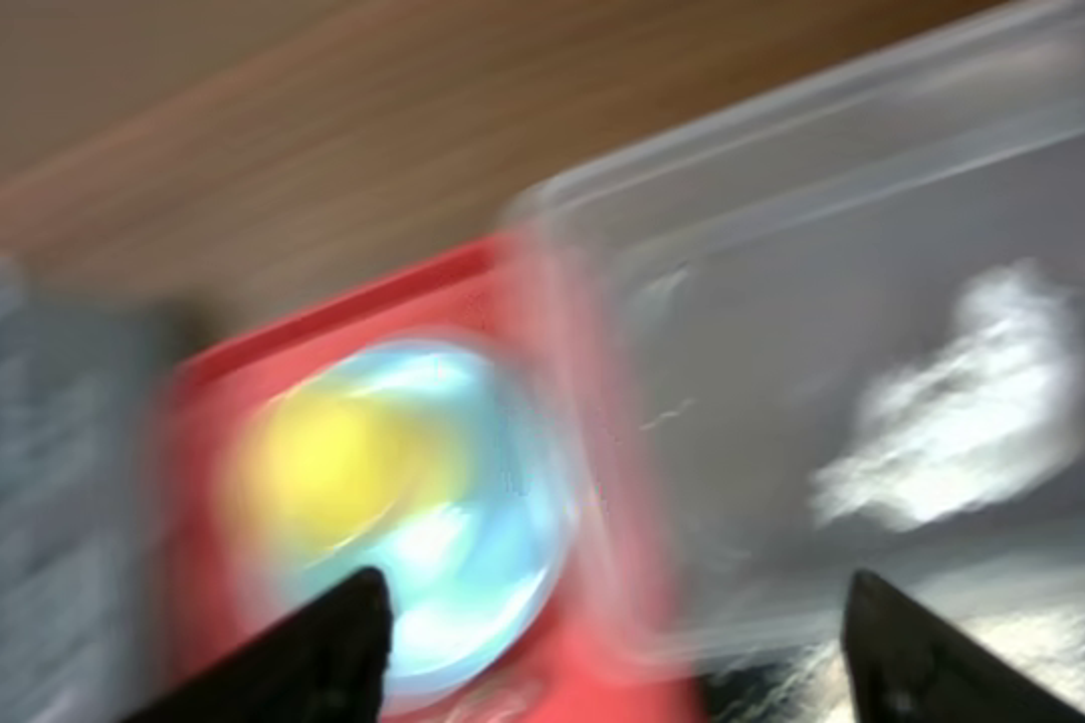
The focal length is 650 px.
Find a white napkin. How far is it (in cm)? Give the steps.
Location: (967, 410)
Opposite edges: (878, 522), (1076, 312)
Size in pixels = √((1076 − 878)² + (522 − 312)²) = 289 px
Physical size ≈ 12.5 cm
Depth = focal length × physical size ÷ size in pixels = 650 × 12.5 ÷ 289 = 28.1 cm
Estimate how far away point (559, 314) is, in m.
0.35
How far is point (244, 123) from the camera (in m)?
0.46
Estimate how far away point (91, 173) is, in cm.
50.4
